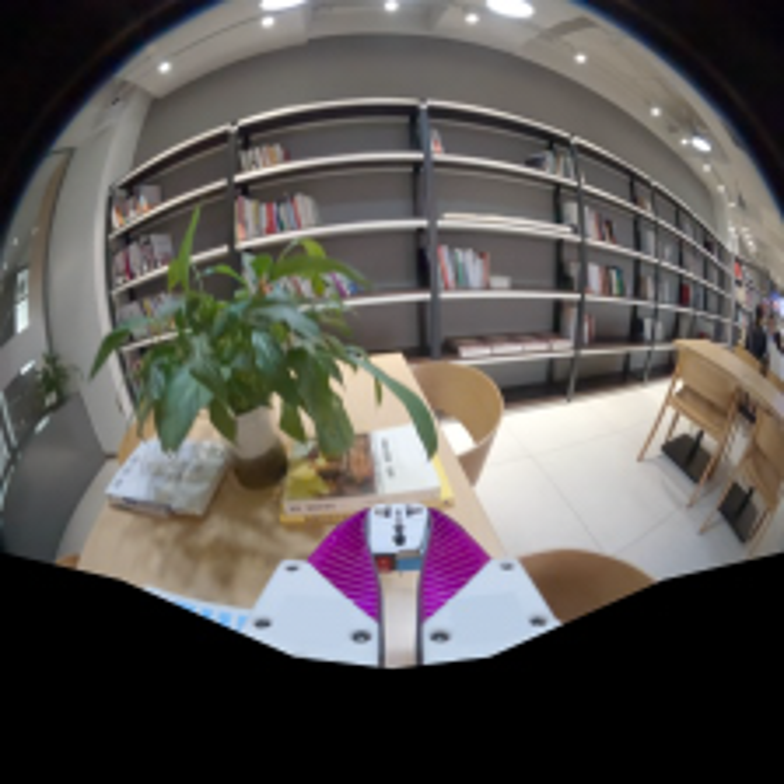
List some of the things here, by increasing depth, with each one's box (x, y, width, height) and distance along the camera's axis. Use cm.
- wooden chair: [518, 550, 136, 73], 29.1 cm
- wooden table: [80, 354, 424, 311], 31.1 cm
- book: [105, 438, 126, 80], 37.6 cm
- book: [280, 424, 175, 98], 41.3 cm
- wooden chair: [413, 360, 91, 123], 87.6 cm
- book: [448, 336, 42, 21], 180.8 cm
- book: [486, 336, 36, 18], 187.0 cm

